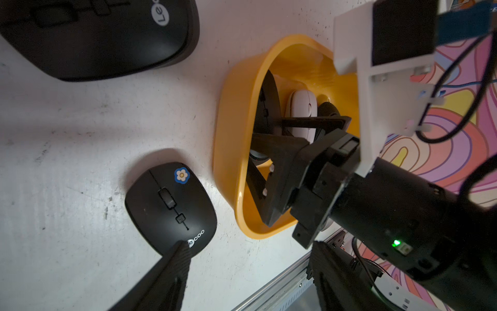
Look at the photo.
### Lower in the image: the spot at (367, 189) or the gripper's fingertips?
the gripper's fingertips

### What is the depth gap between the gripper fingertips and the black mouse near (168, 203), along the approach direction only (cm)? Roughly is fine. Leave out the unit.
4

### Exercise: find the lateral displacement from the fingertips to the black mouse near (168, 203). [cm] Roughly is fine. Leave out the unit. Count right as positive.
-6

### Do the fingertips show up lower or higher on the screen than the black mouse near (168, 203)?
lower

